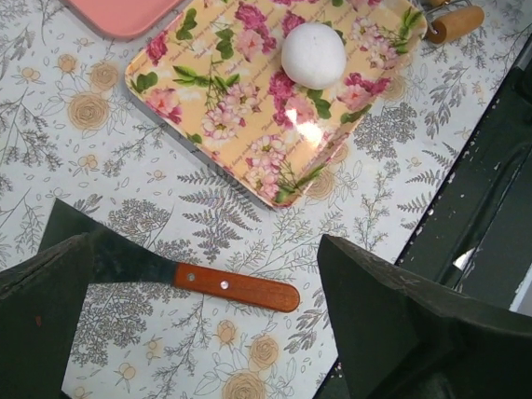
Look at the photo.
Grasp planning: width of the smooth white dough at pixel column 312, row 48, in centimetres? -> ~6.6 cm.
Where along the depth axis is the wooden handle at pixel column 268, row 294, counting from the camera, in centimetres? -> ~36.1 cm.
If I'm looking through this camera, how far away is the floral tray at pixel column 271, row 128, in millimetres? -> ~411 mm.
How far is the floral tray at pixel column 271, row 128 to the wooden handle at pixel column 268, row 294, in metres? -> ~0.166 m.
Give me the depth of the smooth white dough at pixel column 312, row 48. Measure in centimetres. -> ~39.3 cm.
